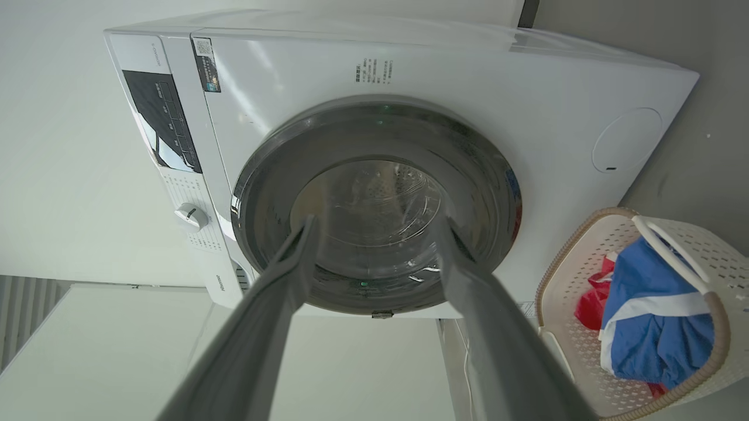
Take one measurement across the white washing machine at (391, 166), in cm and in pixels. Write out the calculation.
Real size ≈ 80.1 cm
Edge pixels: (151, 155), (633, 179)
Size in the image = √((633 - 151)² + (179 - 155)²) = 483 px
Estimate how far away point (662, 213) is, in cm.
45.9
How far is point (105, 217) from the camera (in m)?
1.242
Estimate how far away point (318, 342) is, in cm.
132.2
